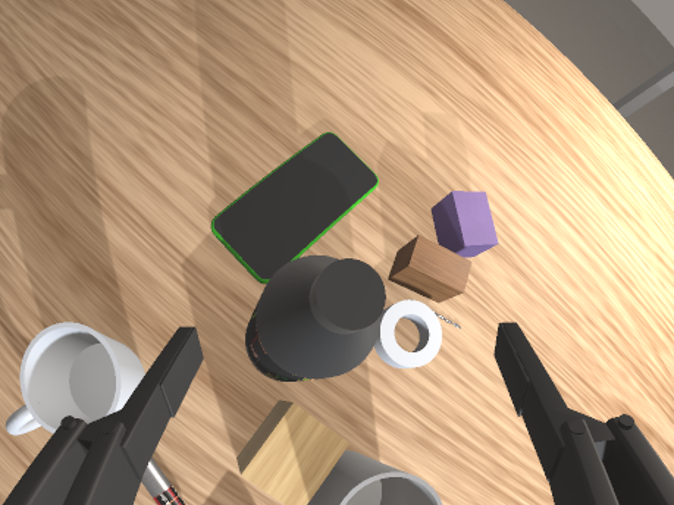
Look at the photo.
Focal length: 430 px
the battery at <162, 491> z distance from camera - 262 mm.
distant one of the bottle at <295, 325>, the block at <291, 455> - The block.
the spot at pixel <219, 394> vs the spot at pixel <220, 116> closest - The spot at pixel <219, 394>.
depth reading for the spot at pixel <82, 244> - 316 mm.
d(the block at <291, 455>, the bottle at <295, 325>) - 106 mm.
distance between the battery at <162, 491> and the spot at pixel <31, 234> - 230 mm.
